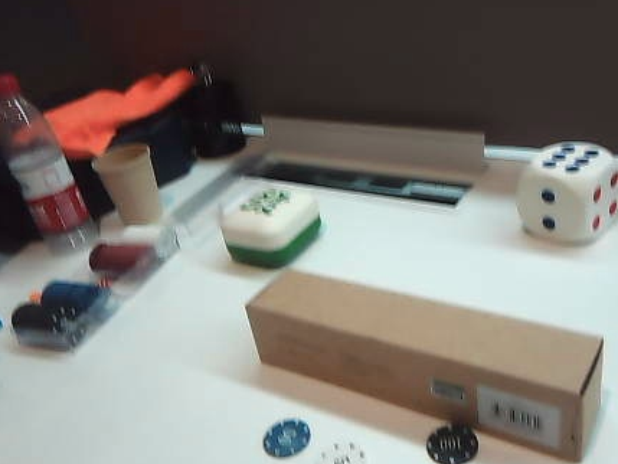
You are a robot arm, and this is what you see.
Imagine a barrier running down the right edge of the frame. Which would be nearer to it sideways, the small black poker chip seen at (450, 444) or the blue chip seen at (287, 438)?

the small black poker chip

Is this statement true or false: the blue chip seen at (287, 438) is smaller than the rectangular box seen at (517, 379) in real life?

true

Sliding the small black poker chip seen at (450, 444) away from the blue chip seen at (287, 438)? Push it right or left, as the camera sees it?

right

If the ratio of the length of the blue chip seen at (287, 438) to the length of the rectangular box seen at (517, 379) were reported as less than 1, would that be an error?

no

